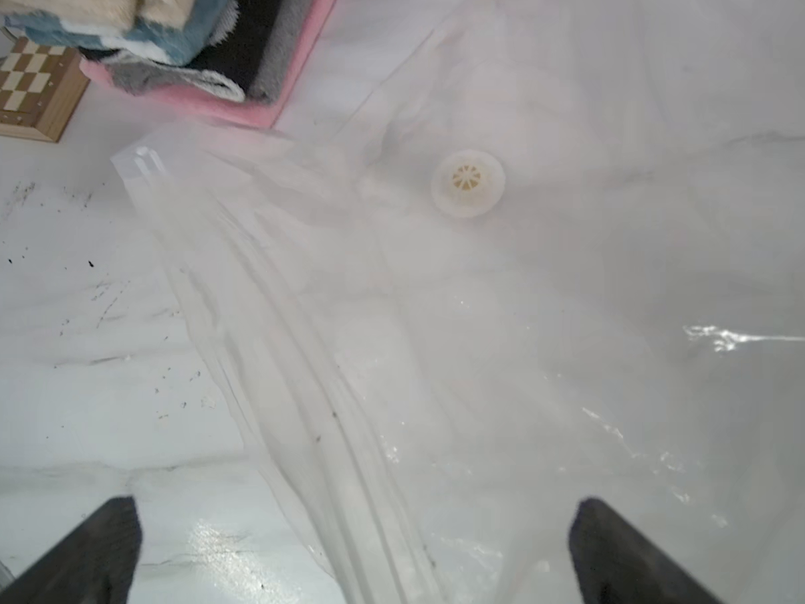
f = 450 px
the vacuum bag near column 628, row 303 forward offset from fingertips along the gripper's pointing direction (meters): 0.18
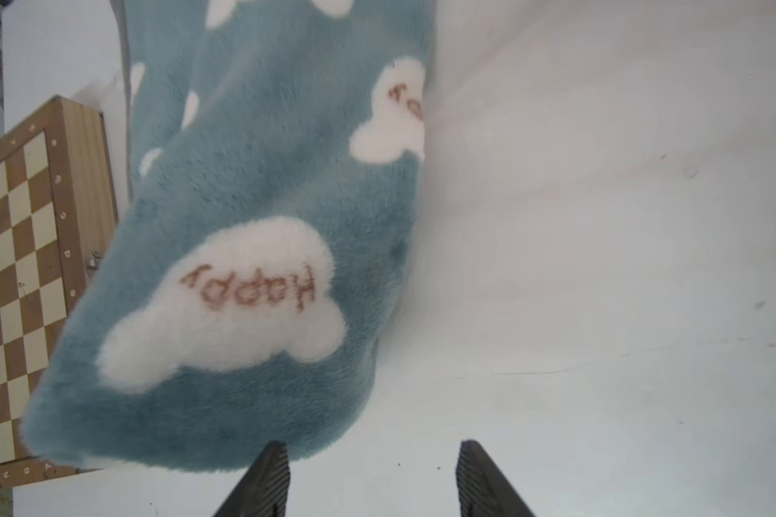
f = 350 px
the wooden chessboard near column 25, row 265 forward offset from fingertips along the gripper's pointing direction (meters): 0.16
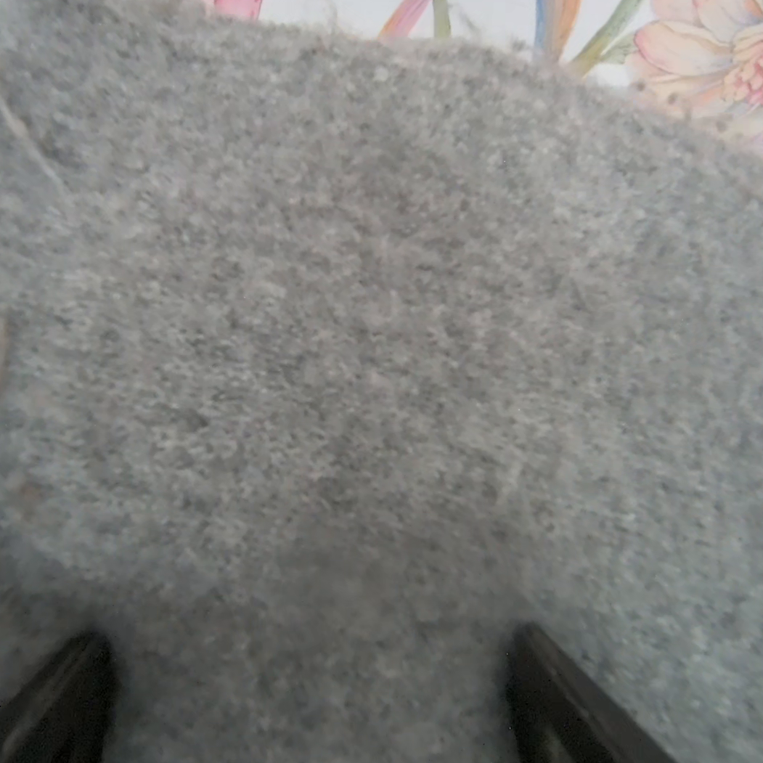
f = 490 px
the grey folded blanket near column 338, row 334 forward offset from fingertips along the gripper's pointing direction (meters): 0.04
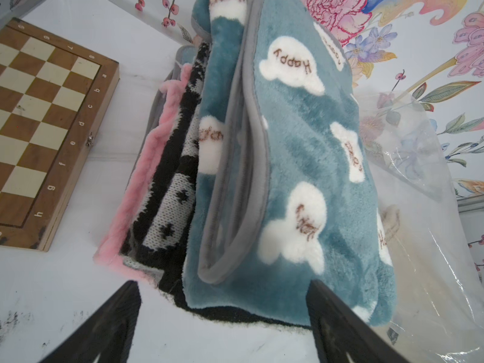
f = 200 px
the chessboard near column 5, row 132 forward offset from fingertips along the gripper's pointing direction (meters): 0.14
